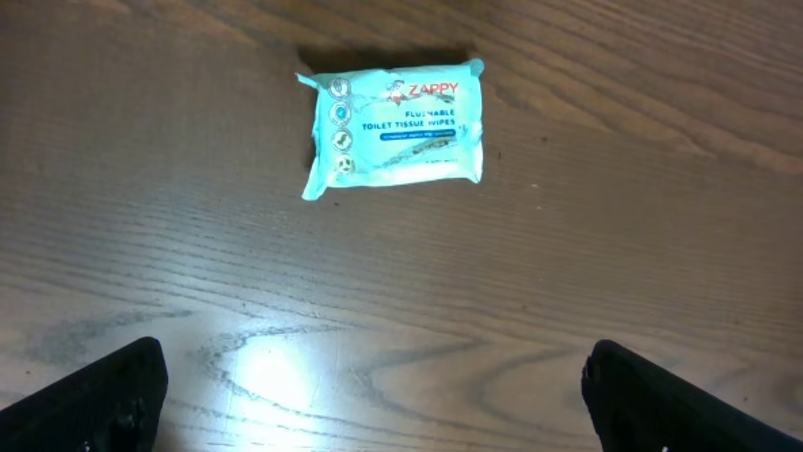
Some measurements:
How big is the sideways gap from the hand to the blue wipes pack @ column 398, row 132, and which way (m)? right by 0.017
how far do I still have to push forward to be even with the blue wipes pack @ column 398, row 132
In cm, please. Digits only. 19.7
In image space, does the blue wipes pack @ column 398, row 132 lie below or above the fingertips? above
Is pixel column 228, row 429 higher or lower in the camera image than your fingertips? lower
